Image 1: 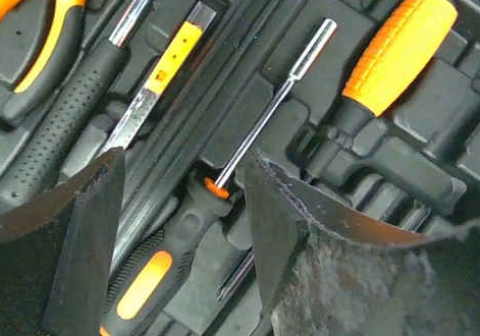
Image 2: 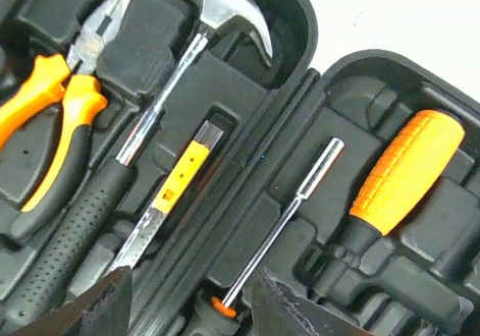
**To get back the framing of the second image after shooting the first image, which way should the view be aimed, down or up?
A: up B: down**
A: up

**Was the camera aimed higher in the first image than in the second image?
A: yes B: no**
B: no

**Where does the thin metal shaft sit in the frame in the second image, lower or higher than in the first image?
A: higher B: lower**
B: lower

